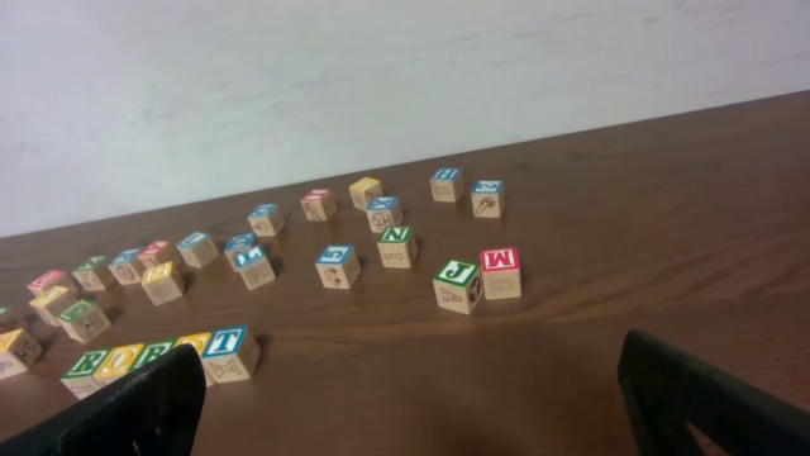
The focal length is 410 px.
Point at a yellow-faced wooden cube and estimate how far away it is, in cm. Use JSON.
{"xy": [20, 350], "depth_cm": 39.0}
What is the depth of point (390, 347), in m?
0.322
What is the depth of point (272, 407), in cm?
29.8
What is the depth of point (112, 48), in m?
0.553
